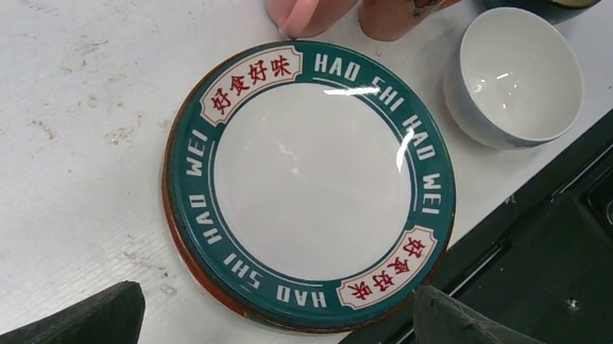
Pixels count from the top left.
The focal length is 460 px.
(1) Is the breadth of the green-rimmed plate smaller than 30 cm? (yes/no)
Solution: yes
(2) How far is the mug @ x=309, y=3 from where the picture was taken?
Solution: 33.0 cm
